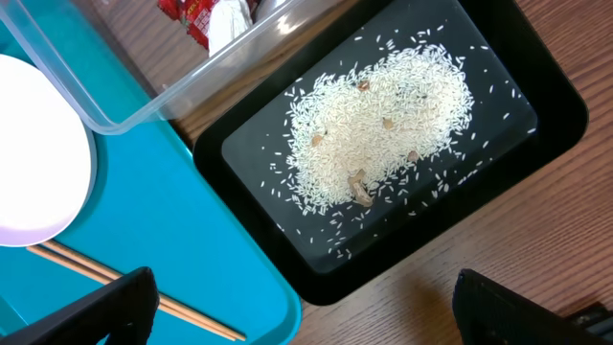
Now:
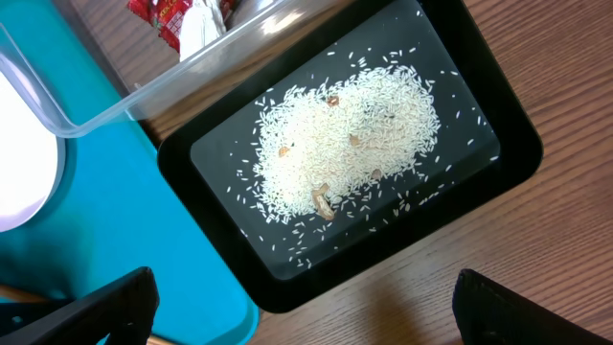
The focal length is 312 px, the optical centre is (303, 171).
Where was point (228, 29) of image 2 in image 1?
[254, 22]
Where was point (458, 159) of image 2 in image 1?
[494, 134]
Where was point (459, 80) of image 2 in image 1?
[490, 54]
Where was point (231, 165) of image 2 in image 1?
[263, 159]
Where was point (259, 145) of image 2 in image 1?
[291, 136]
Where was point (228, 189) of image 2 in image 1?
[262, 184]
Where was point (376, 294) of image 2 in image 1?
[420, 281]
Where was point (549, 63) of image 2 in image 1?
[582, 29]
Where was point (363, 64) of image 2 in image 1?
[391, 46]
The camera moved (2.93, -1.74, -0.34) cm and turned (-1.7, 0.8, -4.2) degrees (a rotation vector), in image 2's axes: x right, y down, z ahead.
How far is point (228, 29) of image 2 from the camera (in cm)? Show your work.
In image 1: (254, 22)
Lens distortion: small
Corrected for the turn = (254, 22) rotated by (1.7, -0.8, 4.2) degrees = (260, 7)
Shift in x = 260 - 228 = 32 px
Pixels from centre = 260 - 303 = -43 px
Depth = (focal length · move right - pixels from centre · move ahead) / shift = (312 · 2.93 - (-43) · (-0.34)) / 32 = (914.16 - 14.62) / 32 = 899.54 / 32 = 28.1 cm
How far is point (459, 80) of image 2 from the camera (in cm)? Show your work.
In image 1: (490, 54)
Lens distortion: small
Corrected for the turn = (490, 54) rotated by (1.7, -0.8, 4.2) degrees = (495, 58)
Shift in x = 495 - 459 = 36 px
Pixels from centre = 495 - 303 = 192 px
Depth = (focal length · move right - pixels from centre · move ahead) / shift = (312 · 2.93 - 192 · (-0.34)) / 36 = (914.16 - (-65.28)) / 36 = 979.44 / 36 = 27.2 cm
